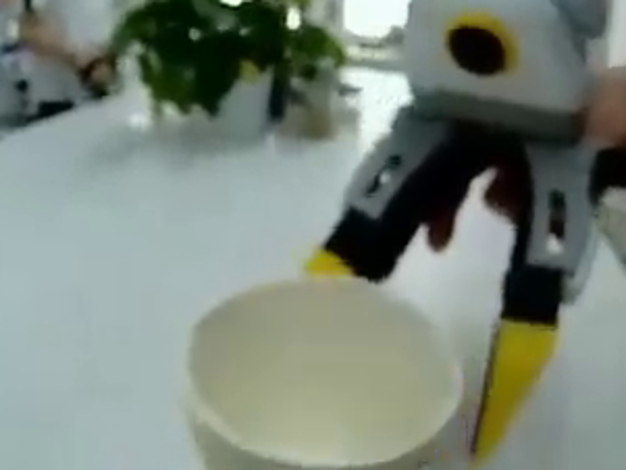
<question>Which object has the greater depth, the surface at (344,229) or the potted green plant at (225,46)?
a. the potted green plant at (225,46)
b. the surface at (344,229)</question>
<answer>a</answer>
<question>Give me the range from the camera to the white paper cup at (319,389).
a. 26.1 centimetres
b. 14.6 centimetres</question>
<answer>b</answer>
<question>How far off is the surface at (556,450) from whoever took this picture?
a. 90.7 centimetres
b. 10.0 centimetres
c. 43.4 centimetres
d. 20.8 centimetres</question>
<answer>d</answer>
